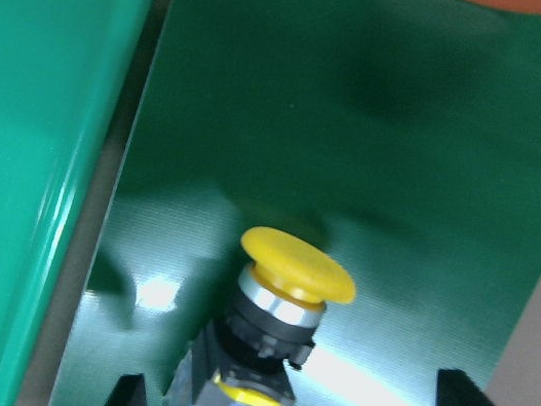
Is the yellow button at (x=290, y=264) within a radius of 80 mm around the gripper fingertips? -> yes
